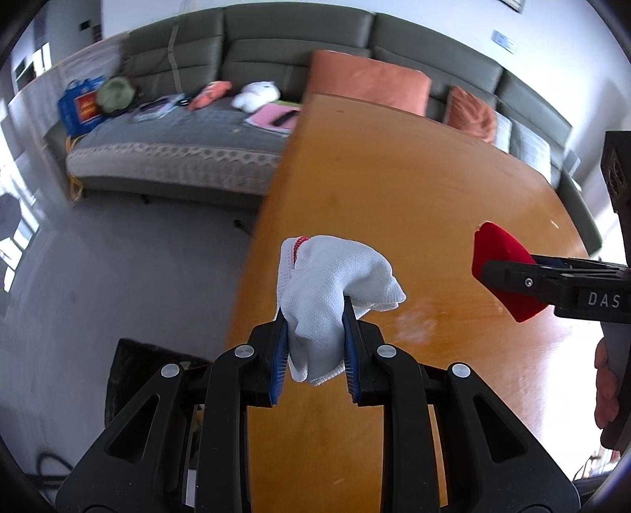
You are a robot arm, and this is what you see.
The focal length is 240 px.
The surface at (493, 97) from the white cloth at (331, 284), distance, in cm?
Just about 152.8 centimetres.
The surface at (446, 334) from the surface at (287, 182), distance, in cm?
Just about 22.4 centimetres.
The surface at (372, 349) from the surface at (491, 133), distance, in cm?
Just about 126.0 centimetres.
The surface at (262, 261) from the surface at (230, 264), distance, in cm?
Just about 81.1 centimetres.
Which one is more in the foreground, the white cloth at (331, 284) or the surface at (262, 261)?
The white cloth at (331, 284) is nearer the lens.
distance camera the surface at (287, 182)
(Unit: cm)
Maybe 26.2 centimetres.
